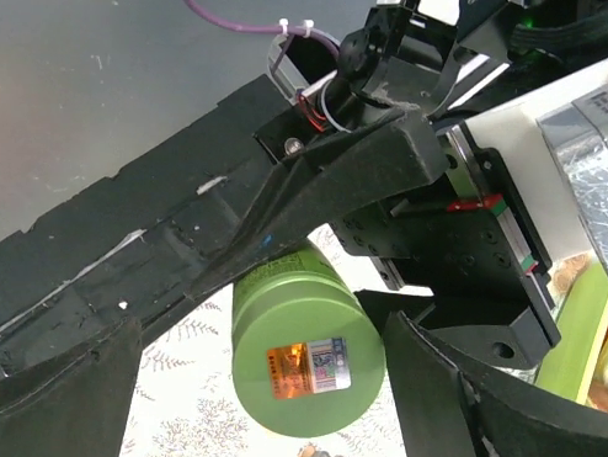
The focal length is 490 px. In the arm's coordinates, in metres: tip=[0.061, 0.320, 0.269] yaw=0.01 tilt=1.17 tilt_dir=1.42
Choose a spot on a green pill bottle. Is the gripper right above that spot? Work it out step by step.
Green pill bottle: at (309, 350)
Going straight down, the gripper lands at: (263, 328)
Error right in the image: about 0.014 m
Error up in the image: about -0.007 m
Image right, in the arm's axes = (cos(yaw), sin(yaw)) = (cos(0.01), sin(0.01)) = (1.000, 0.010)
Image up, in the arm's axes = (-sin(yaw), cos(yaw)) = (-0.010, 1.000)
Move = error right * image right + error up * image up = 0.014 * (1.000, 0.010) + (-0.007) * (-0.010, 1.000) = (0.014, -0.007) m
Target = tip + move = (0.061, 0.320) + (0.014, -0.007) = (0.075, 0.313) m
Distance to move = sqrt(0.014^2 + (-0.007)^2) = 0.016 m
Lined up (within 0.02 m)? 0.016 < 0.02, so yes
